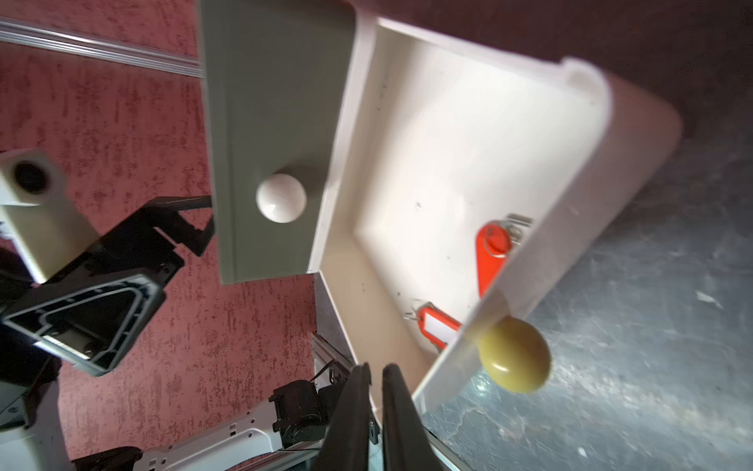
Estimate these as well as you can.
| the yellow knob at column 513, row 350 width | 2.7 centimetres |
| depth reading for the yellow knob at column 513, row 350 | 11.2 centimetres |
